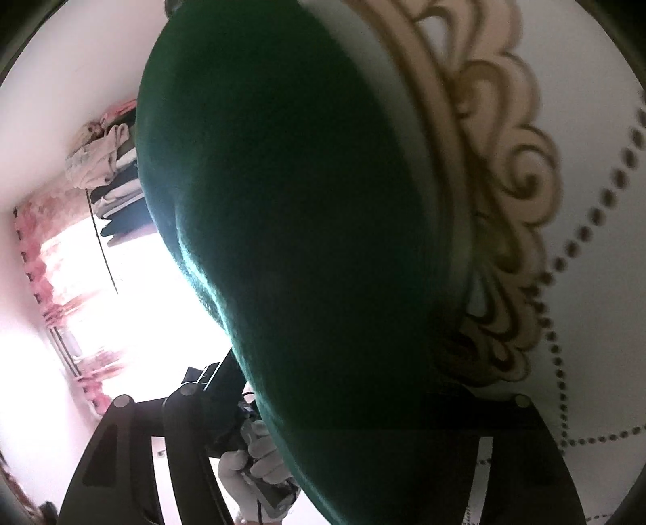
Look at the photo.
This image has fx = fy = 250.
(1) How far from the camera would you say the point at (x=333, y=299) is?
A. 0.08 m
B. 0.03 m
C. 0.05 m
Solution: C. 0.05 m
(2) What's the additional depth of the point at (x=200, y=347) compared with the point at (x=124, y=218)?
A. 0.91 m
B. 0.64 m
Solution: B. 0.64 m
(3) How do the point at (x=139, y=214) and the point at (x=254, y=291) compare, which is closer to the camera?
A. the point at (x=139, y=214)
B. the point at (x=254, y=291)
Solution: B. the point at (x=254, y=291)
